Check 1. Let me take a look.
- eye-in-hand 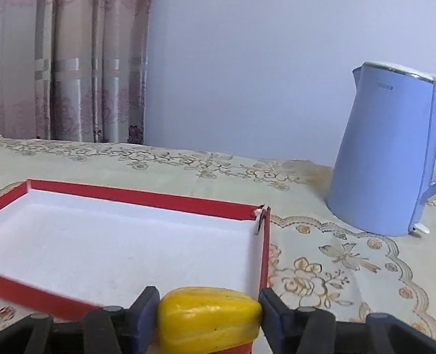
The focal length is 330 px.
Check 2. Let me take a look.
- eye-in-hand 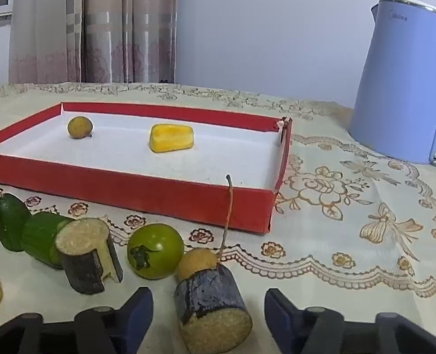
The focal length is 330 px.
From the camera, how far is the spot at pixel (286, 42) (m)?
1.141 meters.
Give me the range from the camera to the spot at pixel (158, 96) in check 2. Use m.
0.591 meters.
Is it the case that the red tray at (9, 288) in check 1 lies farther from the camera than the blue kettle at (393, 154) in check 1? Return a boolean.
False
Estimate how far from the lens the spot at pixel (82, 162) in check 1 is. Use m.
0.555 meters.
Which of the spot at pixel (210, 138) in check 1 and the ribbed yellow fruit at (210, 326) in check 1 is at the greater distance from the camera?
The spot at pixel (210, 138) in check 1.
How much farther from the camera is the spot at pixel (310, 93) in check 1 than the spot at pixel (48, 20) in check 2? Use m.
0.236 meters.
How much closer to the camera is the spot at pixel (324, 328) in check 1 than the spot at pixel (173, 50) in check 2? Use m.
1.298 meters.
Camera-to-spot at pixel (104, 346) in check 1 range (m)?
0.068 meters.
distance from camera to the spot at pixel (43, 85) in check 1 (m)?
0.899 meters.
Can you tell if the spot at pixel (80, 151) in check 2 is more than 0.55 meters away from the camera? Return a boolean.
False
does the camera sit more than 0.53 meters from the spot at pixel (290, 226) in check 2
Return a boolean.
False
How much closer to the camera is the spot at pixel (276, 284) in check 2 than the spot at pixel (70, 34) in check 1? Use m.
0.683 meters.
